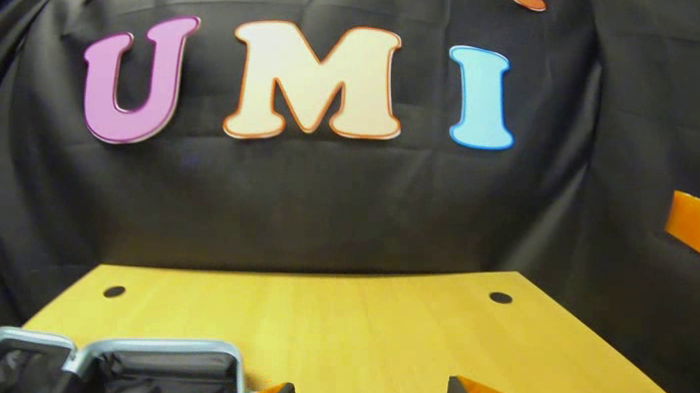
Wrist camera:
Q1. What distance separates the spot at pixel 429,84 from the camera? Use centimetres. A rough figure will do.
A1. approx. 62 centimetres

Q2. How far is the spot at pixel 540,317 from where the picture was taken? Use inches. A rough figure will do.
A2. approx. 20 inches

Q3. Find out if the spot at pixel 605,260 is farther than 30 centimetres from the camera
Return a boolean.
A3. true

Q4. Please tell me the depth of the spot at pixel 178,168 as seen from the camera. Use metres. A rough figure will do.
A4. approx. 0.60 metres

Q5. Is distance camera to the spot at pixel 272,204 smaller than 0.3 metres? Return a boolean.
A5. false

